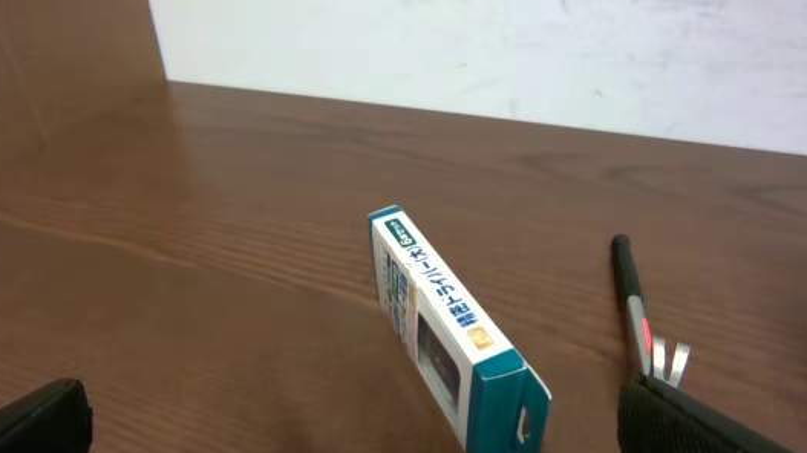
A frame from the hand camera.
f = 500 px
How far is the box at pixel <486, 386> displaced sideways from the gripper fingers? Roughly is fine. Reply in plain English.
Roughly 0.05 metres right for the box at pixel <486, 386>.
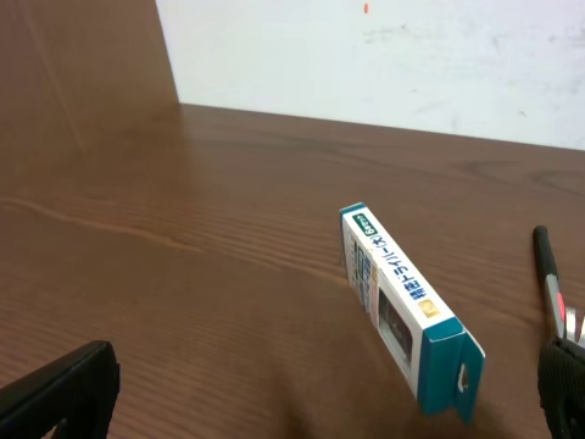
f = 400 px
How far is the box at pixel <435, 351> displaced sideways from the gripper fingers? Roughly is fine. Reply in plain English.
Roughly 0.05 metres right for the box at pixel <435, 351>.
